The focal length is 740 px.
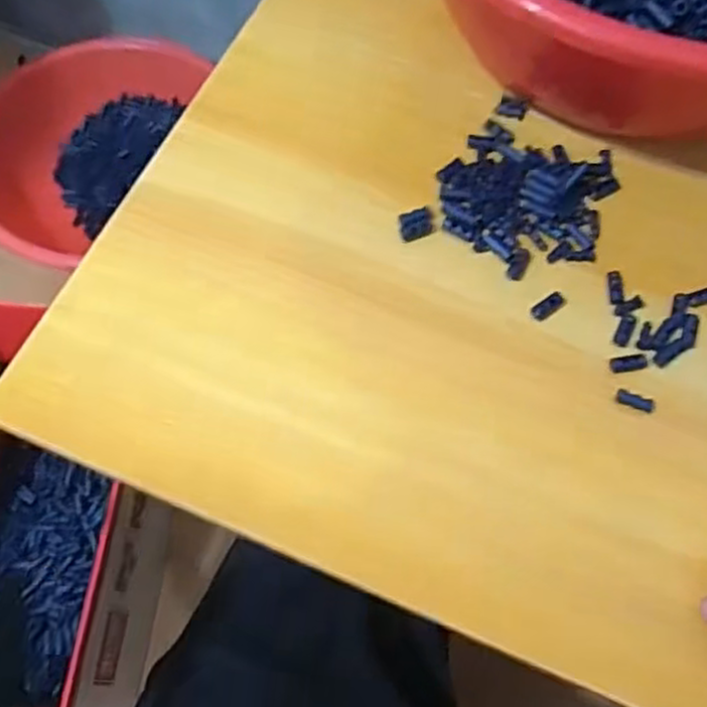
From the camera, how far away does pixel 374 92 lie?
0.460 meters

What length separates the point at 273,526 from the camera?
1.153 ft

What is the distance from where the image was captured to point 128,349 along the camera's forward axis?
14.85 inches

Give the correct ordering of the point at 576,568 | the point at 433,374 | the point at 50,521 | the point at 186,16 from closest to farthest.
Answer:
the point at 576,568 < the point at 433,374 < the point at 50,521 < the point at 186,16

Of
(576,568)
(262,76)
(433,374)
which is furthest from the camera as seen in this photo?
(262,76)

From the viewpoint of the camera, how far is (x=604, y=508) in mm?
355

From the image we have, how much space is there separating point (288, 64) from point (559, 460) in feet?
0.956

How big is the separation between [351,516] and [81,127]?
2.906 ft

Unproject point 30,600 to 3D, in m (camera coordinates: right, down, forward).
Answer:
(-0.330, 0.252, 0.757)

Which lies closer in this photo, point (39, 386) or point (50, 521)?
point (39, 386)

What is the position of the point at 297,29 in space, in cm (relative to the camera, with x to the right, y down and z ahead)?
(-3.5, -20.6, 47.6)

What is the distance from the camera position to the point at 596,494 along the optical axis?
1.174ft

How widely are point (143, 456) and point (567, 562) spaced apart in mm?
212

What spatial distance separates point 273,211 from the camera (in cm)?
41.6

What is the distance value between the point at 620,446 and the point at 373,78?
0.878 ft

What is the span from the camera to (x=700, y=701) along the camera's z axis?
1.026 feet

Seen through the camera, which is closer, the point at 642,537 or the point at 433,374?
the point at 642,537

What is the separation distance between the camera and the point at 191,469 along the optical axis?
1.188 feet

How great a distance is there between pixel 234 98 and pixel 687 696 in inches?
15.64

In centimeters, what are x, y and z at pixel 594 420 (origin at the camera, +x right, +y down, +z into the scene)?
(12.3, 3.4, 37.2)

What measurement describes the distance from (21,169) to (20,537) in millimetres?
485

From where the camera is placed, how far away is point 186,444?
36.6 cm

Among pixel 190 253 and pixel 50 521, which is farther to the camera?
pixel 50 521
